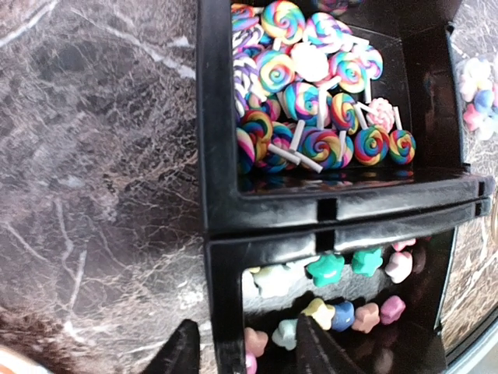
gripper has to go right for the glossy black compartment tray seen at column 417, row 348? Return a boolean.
true
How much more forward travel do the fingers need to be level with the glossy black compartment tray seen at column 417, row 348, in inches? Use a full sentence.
The glossy black compartment tray seen at column 417, row 348 lies ahead of the gripper tips, along the gripper axis, by 0.6 in.
